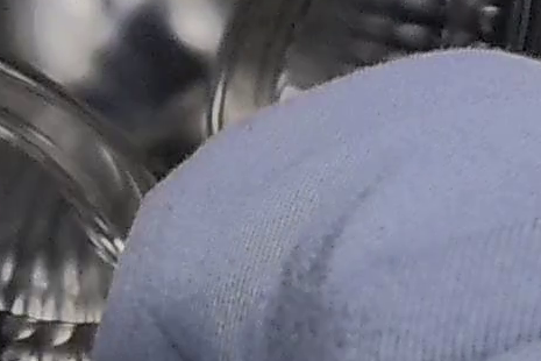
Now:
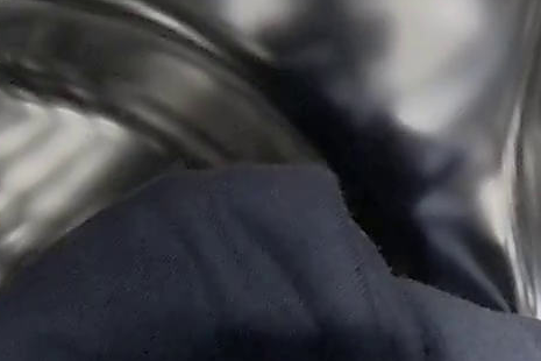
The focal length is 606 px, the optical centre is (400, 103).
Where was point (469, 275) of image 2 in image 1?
hidden
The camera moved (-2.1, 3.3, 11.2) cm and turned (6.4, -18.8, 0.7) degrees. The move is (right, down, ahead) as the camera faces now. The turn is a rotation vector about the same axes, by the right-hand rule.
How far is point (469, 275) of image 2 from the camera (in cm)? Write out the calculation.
Match in image 1: hidden, so can't triangulate
Estimated depth ≈ 18.0 cm
